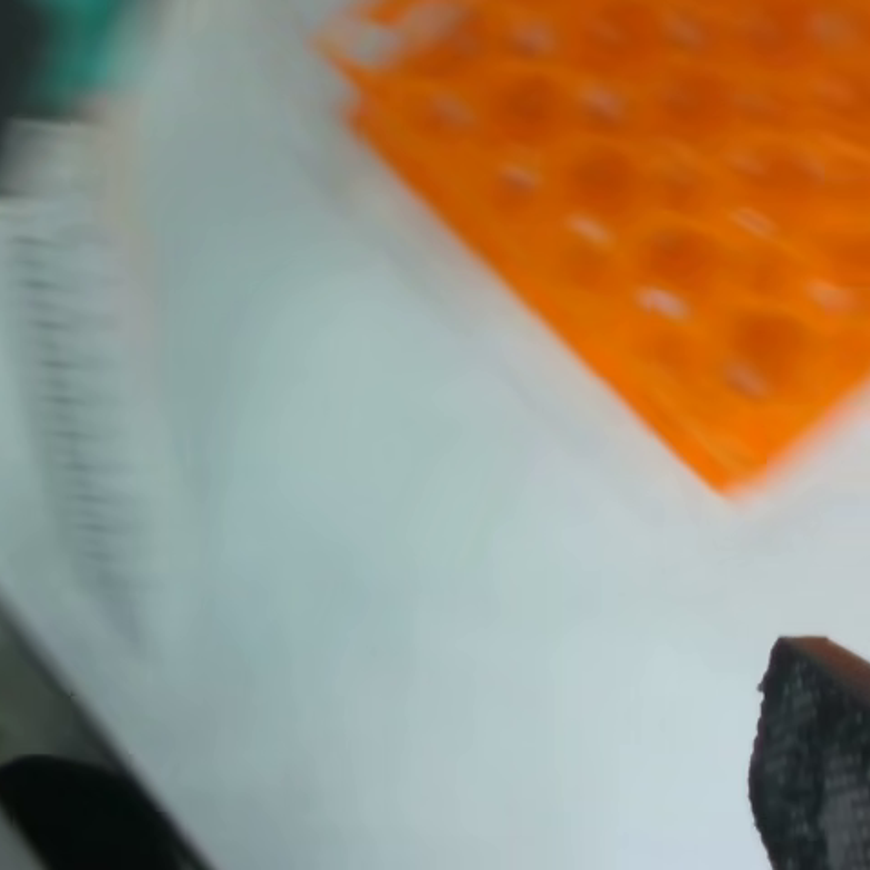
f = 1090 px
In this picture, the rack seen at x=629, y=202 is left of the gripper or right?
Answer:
right
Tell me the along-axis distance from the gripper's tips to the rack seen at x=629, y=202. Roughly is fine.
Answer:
approx. 25 centimeters
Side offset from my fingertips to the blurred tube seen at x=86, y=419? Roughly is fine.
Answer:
left: 8 centimeters
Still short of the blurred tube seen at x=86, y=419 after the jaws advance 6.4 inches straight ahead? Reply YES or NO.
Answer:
YES
